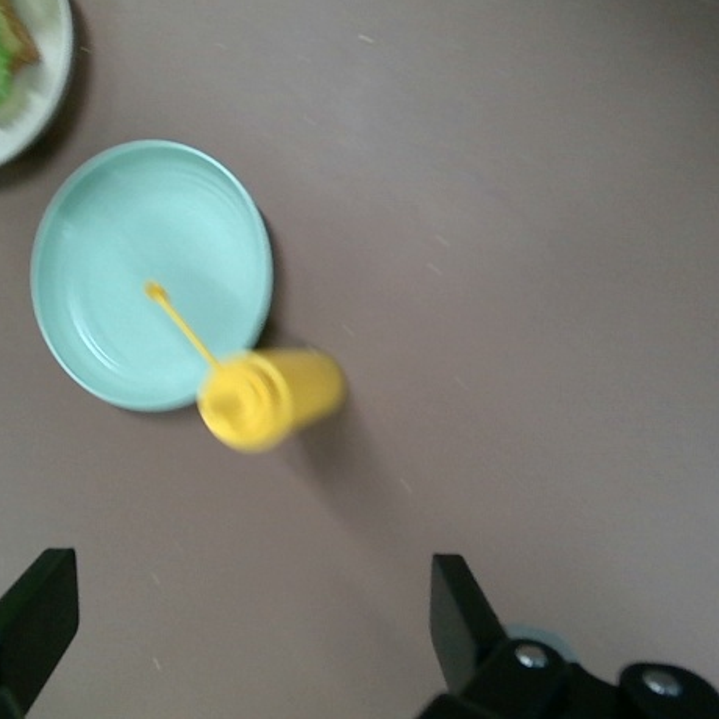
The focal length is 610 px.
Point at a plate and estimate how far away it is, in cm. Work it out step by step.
Pixel: (150, 210)
Opposite edges: (59, 360), (240, 184)
Size in pixels = √((240 - 59)² + (360 - 184)²) = 252 px
Actual size ≈ 19.7 cm
Distance from the camera = focal length · actual size / size in pixels = 610 · 19.7 / 252 = 47.7 cm
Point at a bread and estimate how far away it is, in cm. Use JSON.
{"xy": [16, 35], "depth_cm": 48.3}
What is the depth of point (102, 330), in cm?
47.9
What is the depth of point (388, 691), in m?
0.423
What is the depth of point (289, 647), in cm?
44.4
